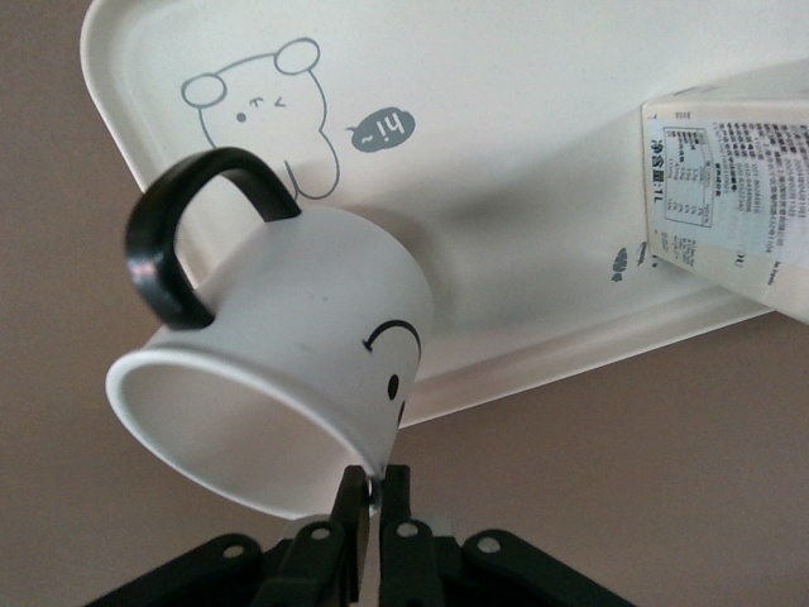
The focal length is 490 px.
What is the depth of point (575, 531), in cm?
30.7
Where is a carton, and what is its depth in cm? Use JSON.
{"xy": [746, 190], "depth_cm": 17.1}
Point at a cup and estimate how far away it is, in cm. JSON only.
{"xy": [292, 368], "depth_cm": 12.5}
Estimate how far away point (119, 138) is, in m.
0.201
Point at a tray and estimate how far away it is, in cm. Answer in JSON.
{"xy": [531, 190], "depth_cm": 22.6}
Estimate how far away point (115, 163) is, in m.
0.211
